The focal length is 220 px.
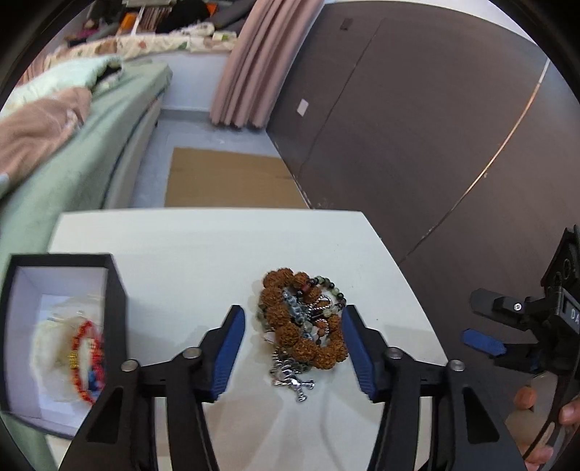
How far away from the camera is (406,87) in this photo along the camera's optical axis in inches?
21.55

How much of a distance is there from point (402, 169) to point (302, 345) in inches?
27.05

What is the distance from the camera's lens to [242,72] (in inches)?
40.11

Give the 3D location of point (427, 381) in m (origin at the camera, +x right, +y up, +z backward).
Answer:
(0.050, -0.048, -0.060)

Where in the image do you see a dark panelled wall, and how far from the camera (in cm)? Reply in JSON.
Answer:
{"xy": [416, 126], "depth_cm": 55.7}

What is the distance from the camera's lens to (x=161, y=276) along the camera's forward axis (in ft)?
0.563

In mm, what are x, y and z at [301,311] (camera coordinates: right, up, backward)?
(8, -52, -189)

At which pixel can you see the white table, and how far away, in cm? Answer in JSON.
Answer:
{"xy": [203, 253], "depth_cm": 20.4}

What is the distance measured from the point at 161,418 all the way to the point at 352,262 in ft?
0.860

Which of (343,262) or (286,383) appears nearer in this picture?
(286,383)

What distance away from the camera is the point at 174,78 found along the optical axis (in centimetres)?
97.5

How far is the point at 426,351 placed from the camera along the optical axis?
0.225 metres

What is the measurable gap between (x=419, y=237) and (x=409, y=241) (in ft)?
0.131

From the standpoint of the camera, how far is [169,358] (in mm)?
134

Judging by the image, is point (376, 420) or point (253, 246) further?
point (253, 246)

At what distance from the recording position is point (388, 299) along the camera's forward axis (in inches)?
10.22

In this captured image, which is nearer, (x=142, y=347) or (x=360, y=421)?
(x=142, y=347)

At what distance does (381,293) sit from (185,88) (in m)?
1.644

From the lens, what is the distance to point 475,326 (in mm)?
432

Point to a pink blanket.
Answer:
[47,123]

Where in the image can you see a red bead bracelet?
(85,362)

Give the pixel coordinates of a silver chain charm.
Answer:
[291,379]
